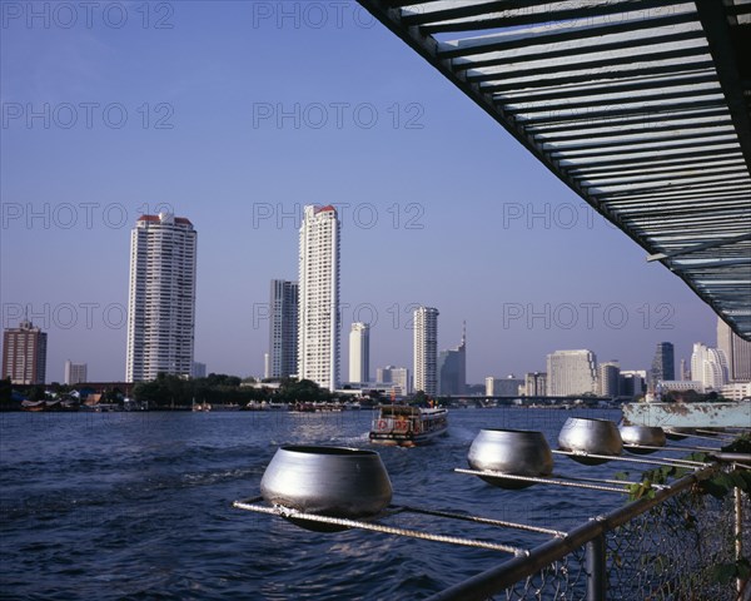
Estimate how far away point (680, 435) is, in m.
9.516
